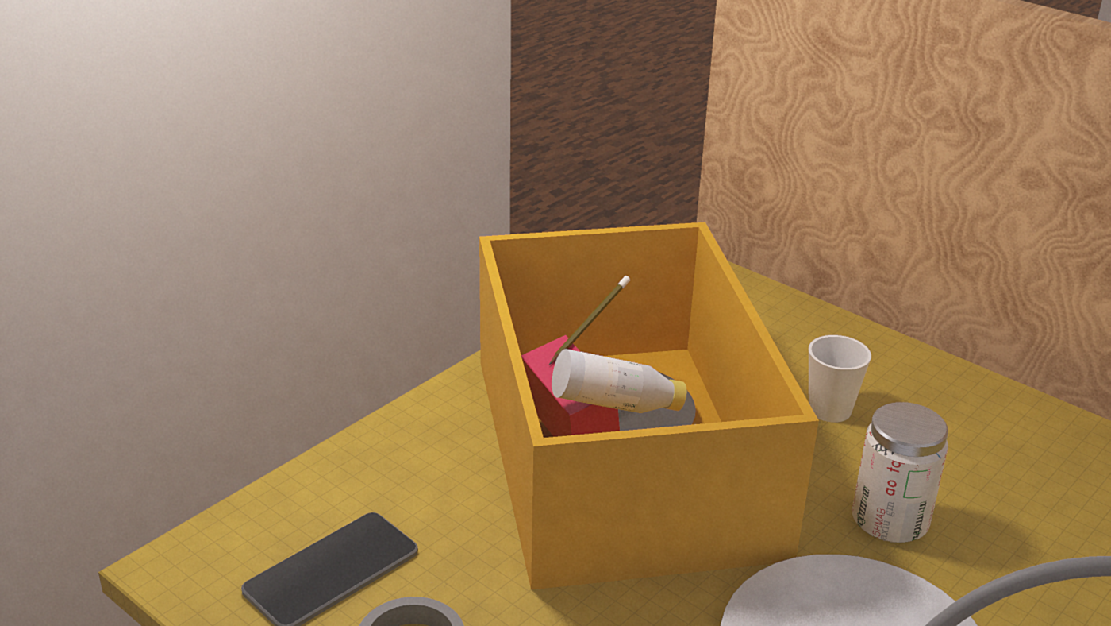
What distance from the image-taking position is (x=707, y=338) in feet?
4.823

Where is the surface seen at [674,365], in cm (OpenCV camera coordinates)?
(14.1, 6.2, 153.0)

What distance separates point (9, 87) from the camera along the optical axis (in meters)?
1.318

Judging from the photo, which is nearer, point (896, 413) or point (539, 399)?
point (896, 413)

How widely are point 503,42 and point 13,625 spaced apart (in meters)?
1.011

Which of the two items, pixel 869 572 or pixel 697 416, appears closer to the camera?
pixel 869 572

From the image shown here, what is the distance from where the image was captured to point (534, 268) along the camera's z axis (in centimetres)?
146.3

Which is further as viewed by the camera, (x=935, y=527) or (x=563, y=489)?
(x=935, y=527)

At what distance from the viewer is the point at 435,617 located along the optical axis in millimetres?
1164

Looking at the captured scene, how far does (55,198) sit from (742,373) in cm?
76.3

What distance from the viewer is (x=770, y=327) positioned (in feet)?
5.286

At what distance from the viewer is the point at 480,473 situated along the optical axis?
4.453ft

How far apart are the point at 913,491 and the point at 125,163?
3.015 feet

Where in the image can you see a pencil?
(591,318)

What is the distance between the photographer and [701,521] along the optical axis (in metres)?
1.206

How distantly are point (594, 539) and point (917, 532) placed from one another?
0.329 metres

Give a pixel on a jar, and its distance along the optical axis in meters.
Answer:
[900,472], 1.230 meters

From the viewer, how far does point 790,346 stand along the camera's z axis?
5.170 feet

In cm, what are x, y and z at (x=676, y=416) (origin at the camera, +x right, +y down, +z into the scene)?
(13.3, 11.4, 142.6)
